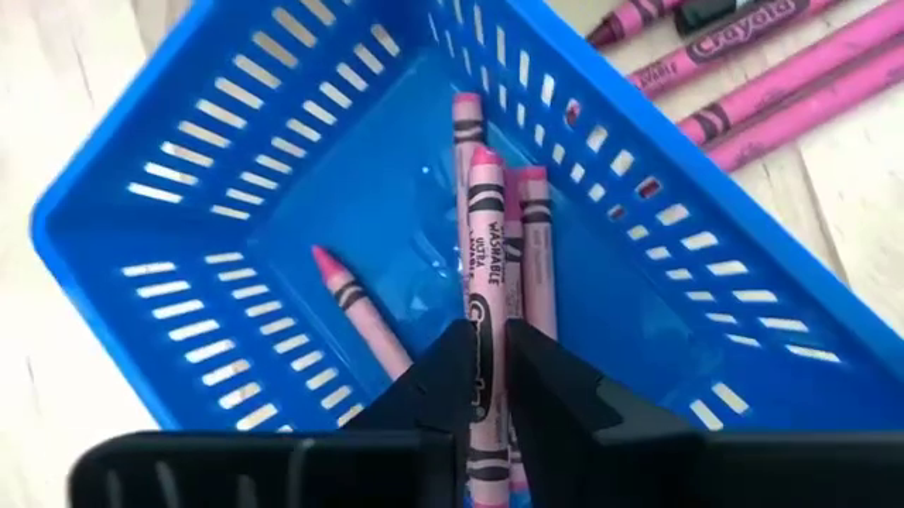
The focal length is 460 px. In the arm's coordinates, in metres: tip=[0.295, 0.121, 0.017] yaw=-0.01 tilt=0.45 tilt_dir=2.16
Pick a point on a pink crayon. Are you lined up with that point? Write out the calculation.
Pink crayon: at (485, 242)
Where the gripper would land: (510, 322)
Gap right in the image ≈ -0.001 m
Gap up in the image ≈ 0.022 m
Image right, in the arm's axes = (cos(yaw), sin(yaw)) = (cos(-0.01), sin(-0.01)) = (1.000, -0.010)
Image up, in the arm's axes = (-sin(yaw), cos(yaw)) = (0.010, 1.000)
Move = gap right × image right + gap up × image up = -0.001 × (1.000, -0.010) + 0.022 × (0.010, 1.000) = (-0.001, 0.022) m
Target = tip + move = (0.295, 0.121) + (-0.001, 0.022) = (0.294, 0.143) m
Length of the move = √((-0.001)² + 0.022²) = 0.022 m
Lined up (within 0.02 m)? 0.022 ≥ 0.02, so no
